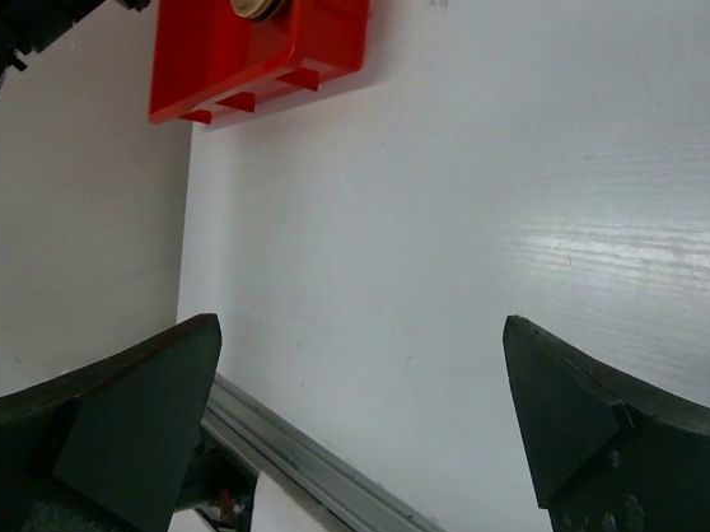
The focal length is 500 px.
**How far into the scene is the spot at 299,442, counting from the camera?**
roughly 19.9 inches

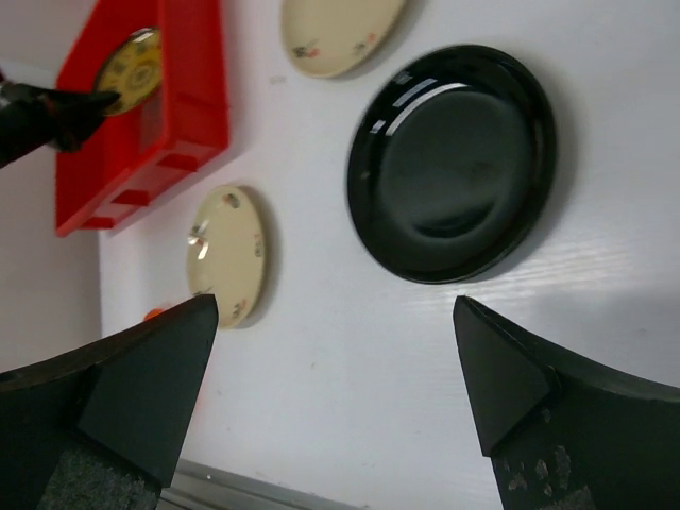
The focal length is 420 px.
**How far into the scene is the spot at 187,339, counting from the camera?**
roughly 4.9 inches

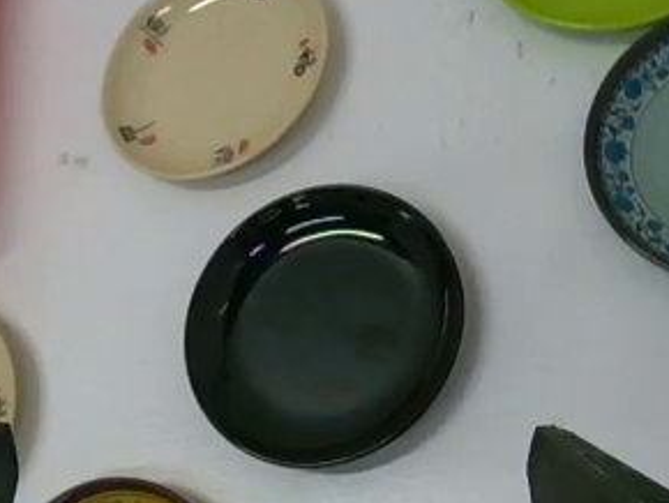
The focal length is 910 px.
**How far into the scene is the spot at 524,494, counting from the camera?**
roughly 16.0 inches

